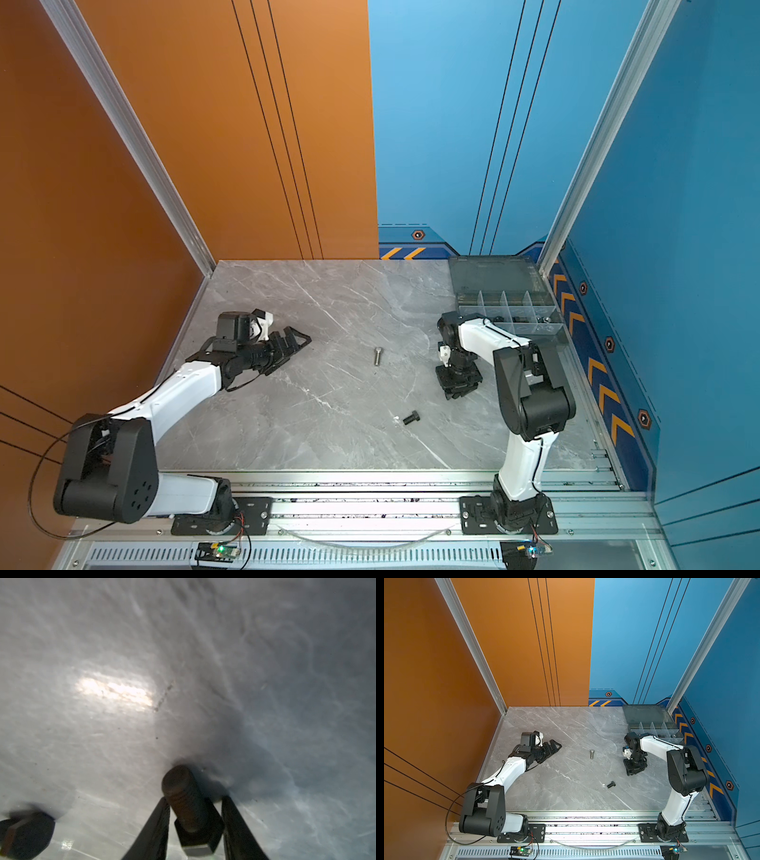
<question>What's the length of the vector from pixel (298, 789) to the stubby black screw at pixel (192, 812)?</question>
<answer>0.058 meters.</answer>
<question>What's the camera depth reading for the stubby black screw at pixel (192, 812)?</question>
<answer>0.077 meters.</answer>
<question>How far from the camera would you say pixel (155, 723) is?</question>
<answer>0.067 meters.</answer>
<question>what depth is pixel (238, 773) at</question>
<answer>0.081 meters.</answer>
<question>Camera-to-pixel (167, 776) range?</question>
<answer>0.079 meters.</answer>
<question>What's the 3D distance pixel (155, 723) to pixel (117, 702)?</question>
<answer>0.016 meters.</answer>
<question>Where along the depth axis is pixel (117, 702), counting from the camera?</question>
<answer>0.063 meters.</answer>
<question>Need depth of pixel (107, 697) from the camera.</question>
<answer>0.062 meters.</answer>
